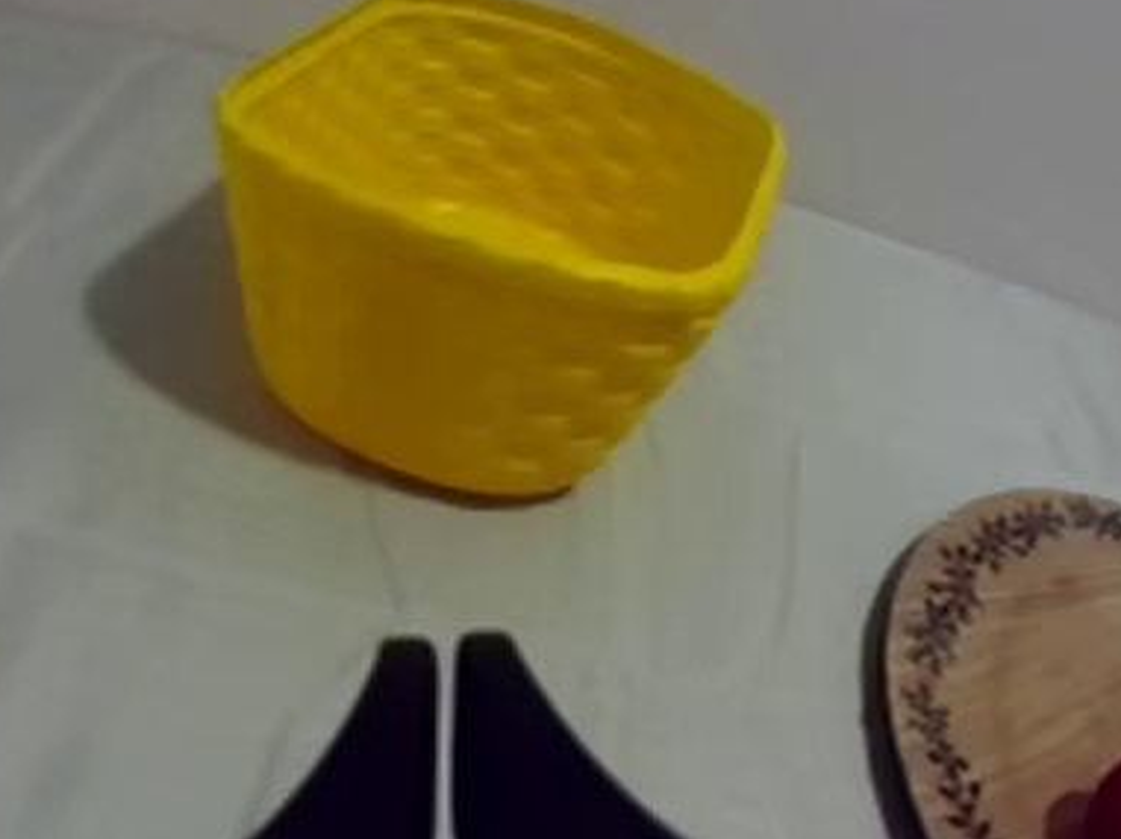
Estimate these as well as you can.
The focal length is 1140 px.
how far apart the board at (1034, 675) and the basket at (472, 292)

About 27.3 centimeters.

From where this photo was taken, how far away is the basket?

About 35.5 centimeters.

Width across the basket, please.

About 18.4 centimeters.

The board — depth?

About 40.7 centimeters.

